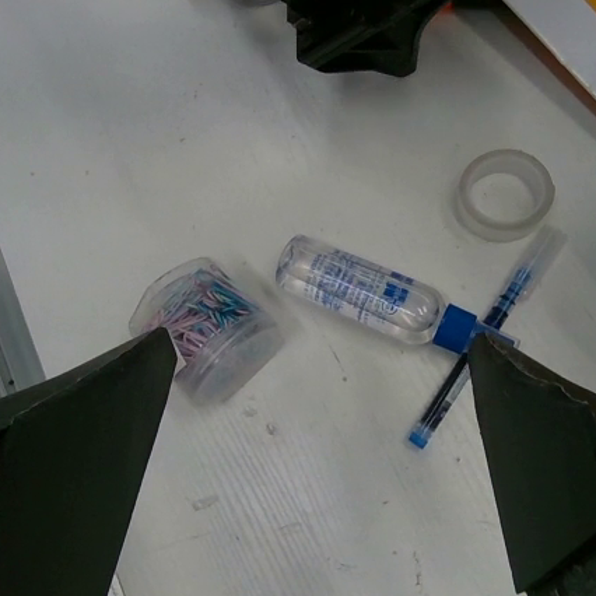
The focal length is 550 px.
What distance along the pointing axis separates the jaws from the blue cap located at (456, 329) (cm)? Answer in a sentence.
The approach-axis offset between the TCP and the blue cap located at (456, 329) is 7.5 cm.
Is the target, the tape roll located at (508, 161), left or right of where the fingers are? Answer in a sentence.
Horizontally, the tape roll located at (508, 161) is offset from the gripper to the right.
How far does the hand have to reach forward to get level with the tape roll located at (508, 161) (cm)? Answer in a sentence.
In the gripper's forward direction, the gap from the tips to the tape roll located at (508, 161) measures 17.1 cm.
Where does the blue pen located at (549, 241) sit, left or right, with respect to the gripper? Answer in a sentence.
The blue pen located at (549, 241) lies to the gripper's right.
